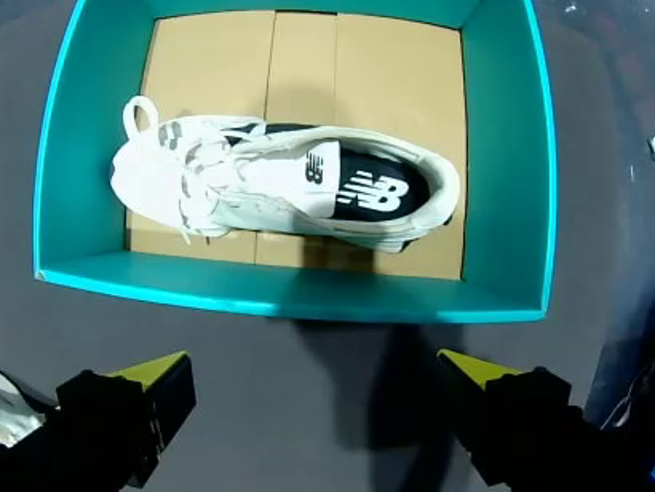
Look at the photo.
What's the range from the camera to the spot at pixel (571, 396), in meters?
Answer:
The camera is separated from the spot at pixel (571, 396) by 0.362 meters.
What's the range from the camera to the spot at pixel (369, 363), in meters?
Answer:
The camera is separated from the spot at pixel (369, 363) by 0.336 meters.
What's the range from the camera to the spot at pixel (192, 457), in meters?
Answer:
The camera is separated from the spot at pixel (192, 457) by 0.332 meters.
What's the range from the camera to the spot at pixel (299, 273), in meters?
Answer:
The camera is separated from the spot at pixel (299, 273) by 0.293 meters.
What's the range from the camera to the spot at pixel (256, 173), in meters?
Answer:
The camera is separated from the spot at pixel (256, 173) by 0.225 meters.
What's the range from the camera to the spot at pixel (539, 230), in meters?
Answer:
The camera is separated from the spot at pixel (539, 230) by 0.210 meters.
